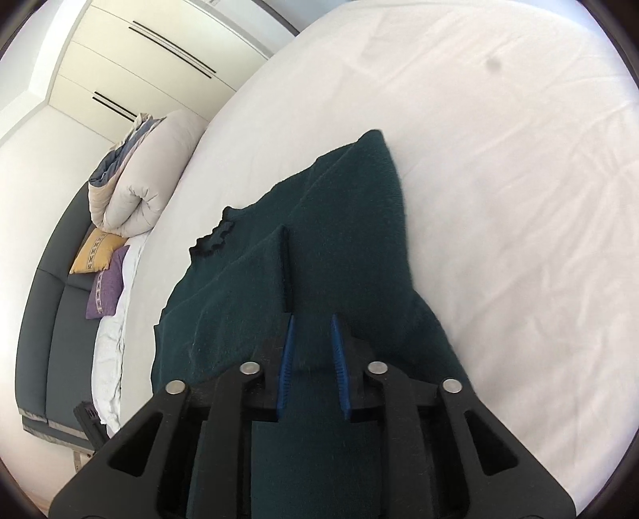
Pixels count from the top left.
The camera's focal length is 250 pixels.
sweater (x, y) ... (339, 248)
